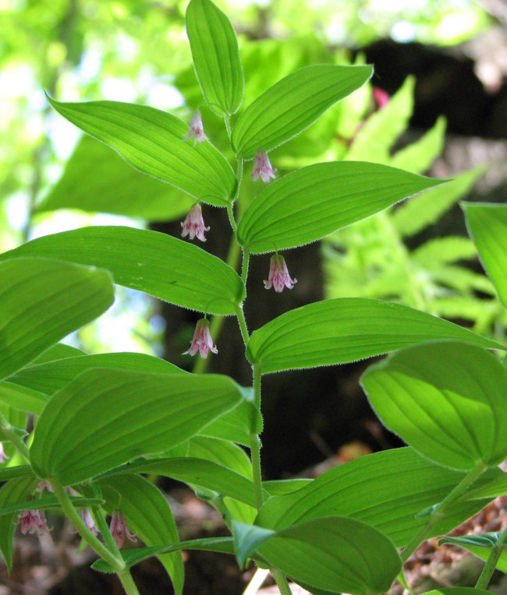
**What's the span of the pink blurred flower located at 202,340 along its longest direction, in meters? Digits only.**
0.011

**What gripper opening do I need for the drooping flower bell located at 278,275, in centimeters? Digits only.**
1.0

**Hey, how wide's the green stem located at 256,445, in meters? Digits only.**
0.003

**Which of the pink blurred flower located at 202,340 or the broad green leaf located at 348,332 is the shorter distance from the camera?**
broad green leaf

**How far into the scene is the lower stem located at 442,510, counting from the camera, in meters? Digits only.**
0.212

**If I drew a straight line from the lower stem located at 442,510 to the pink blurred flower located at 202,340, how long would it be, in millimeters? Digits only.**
89

